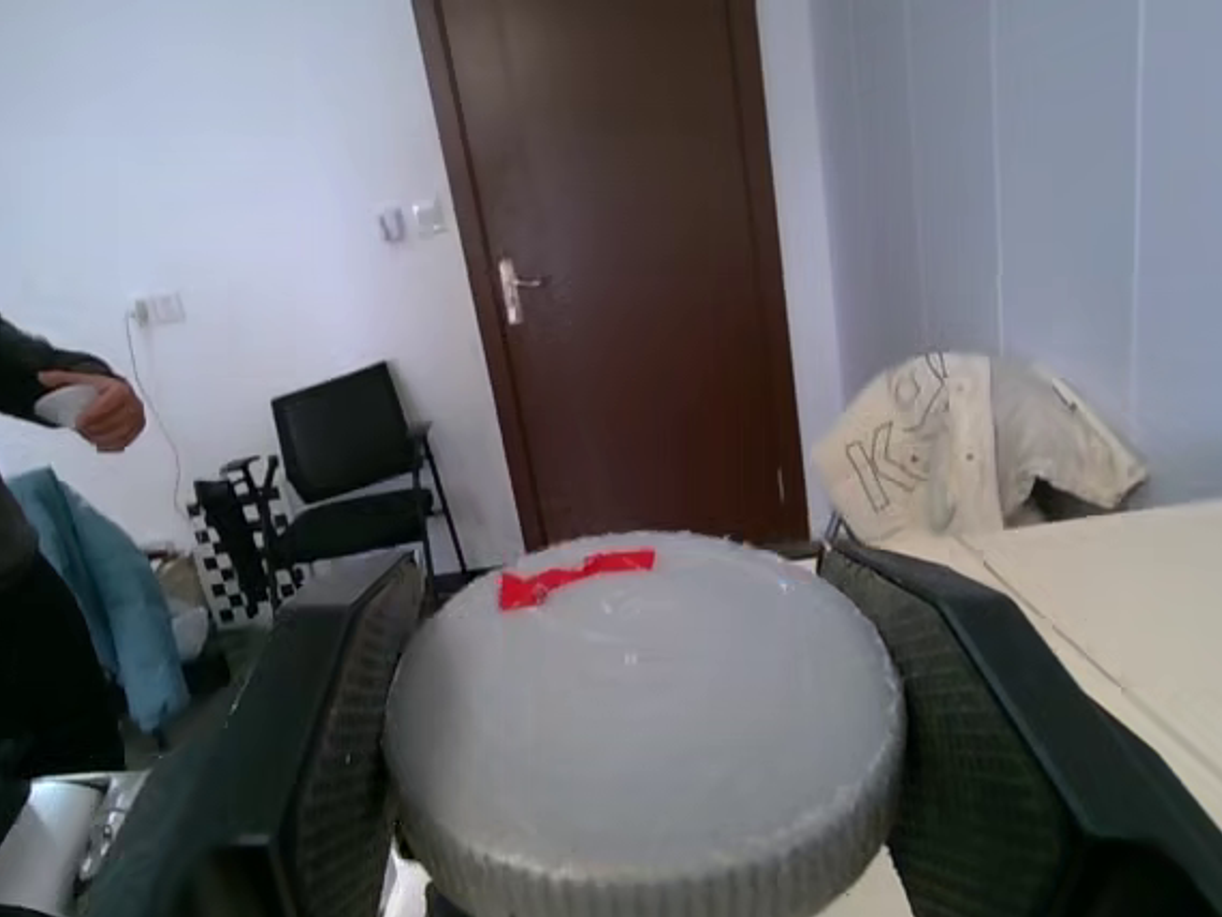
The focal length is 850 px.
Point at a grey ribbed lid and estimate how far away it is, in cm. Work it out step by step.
Position in the image: (645, 767)
Edges: (387, 749), (900, 749)
Size in pixels = 900 - 387 = 513 px
Real size ≈ 4.6 cm
Distance from the camera = focal length * real size / size in pixels = 850 * 4.6 / 513 = 7.6 cm
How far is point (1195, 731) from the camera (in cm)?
42.1
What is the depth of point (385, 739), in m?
0.08
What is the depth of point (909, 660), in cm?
8.1
